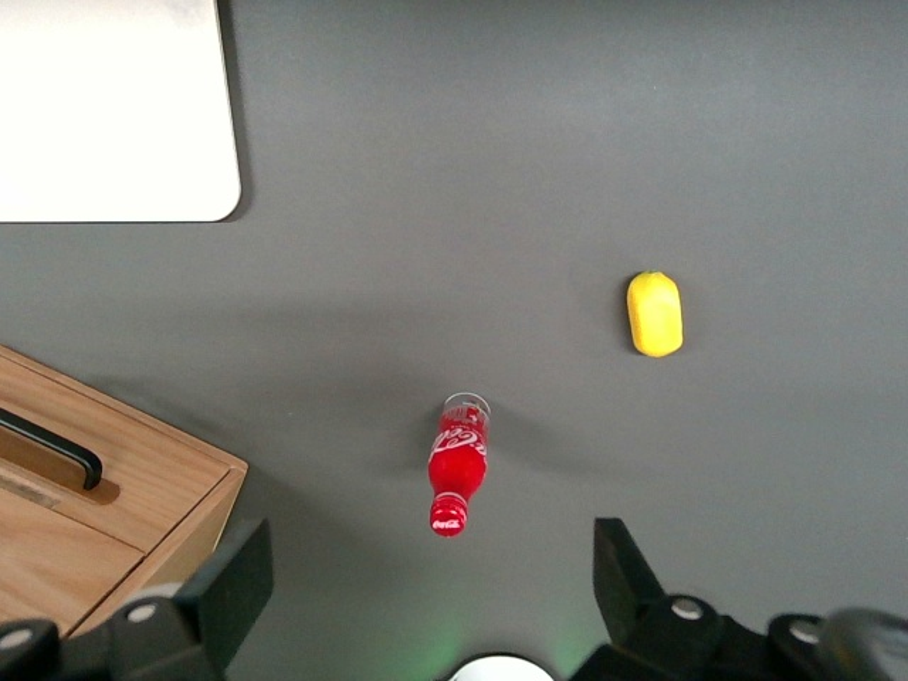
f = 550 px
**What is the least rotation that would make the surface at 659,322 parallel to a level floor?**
7°.

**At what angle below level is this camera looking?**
71°.

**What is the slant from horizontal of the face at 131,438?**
89°.

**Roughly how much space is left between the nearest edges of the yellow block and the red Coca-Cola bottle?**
6 inches.

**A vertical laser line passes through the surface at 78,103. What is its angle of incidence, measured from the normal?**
0°.

